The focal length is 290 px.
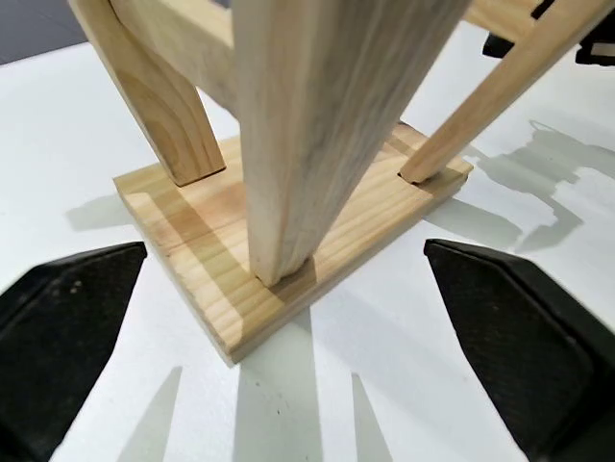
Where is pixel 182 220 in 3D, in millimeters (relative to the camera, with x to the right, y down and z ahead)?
(-73, -12, 175)

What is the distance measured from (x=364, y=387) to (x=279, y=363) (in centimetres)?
4.4

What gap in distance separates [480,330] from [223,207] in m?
0.15

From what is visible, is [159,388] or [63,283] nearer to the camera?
[63,283]

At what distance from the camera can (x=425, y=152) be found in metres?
0.21

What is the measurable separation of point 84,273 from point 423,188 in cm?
21.3

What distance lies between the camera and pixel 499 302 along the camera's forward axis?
6.5 centimetres

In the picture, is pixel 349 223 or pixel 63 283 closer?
pixel 63 283

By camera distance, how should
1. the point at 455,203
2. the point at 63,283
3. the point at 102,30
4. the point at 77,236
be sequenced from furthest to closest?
the point at 455,203, the point at 77,236, the point at 102,30, the point at 63,283

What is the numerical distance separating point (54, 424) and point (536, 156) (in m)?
0.40

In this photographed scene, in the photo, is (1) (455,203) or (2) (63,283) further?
(1) (455,203)

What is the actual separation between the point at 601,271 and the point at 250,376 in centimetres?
26.1

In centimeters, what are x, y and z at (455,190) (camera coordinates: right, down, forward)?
(12.8, -4.3, 24.4)

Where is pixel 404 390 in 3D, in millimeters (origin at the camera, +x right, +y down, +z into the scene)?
(51, 75, 147)

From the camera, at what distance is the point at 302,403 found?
0.449 feet

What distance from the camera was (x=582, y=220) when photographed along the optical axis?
0.25 meters

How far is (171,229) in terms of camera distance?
170 mm

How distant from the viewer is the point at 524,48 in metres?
0.15

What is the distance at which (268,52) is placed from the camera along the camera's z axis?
0.06 metres

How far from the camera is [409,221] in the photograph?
211mm

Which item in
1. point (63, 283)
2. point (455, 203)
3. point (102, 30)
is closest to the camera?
point (63, 283)

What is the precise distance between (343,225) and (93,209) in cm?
16.0

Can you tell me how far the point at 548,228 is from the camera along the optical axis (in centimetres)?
23.5
